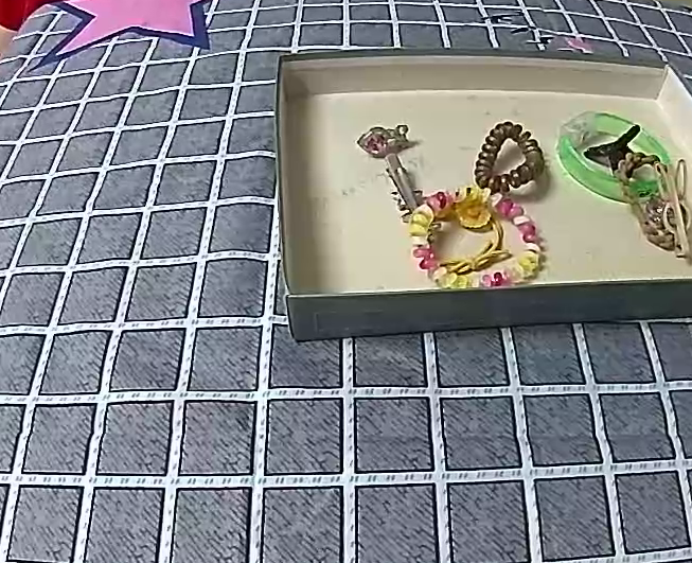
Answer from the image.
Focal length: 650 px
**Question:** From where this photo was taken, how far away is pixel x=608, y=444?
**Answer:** 28 cm

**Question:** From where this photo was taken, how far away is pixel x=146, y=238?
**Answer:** 37 cm

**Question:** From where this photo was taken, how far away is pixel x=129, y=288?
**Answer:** 34 cm

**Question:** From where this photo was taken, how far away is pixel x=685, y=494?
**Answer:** 26 cm

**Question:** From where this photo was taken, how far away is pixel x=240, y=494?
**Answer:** 27 cm

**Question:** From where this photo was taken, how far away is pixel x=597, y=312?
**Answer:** 32 cm

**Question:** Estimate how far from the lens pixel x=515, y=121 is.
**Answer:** 43 cm

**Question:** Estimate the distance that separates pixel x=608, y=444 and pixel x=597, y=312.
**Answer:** 7 cm

